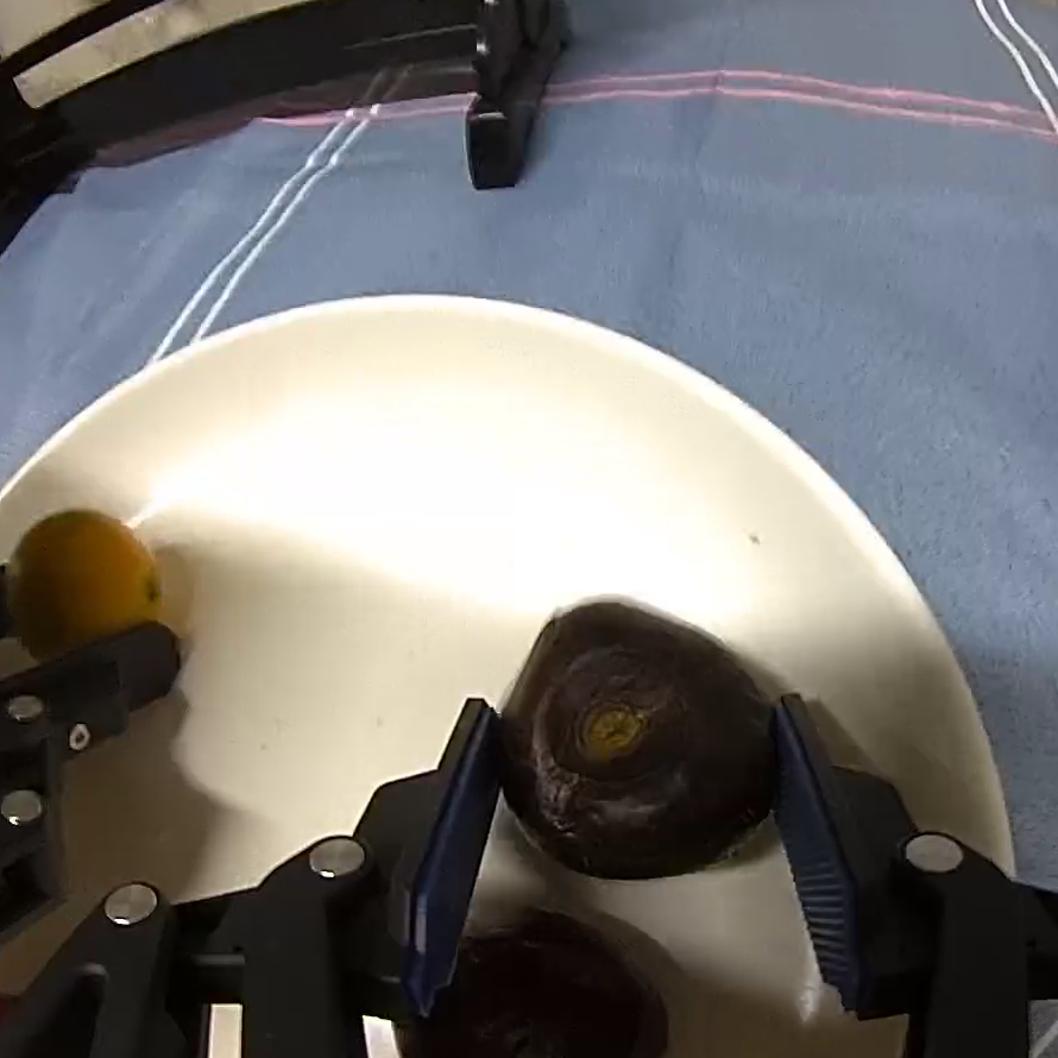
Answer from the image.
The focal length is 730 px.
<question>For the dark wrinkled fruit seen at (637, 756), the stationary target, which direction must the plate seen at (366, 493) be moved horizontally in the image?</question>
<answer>right</answer>
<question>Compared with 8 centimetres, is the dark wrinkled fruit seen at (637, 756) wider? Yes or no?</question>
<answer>No.</answer>
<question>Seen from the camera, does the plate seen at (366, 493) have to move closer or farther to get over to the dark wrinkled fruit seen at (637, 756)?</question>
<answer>closer</answer>
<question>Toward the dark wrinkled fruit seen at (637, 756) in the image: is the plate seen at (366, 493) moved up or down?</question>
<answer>down</answer>
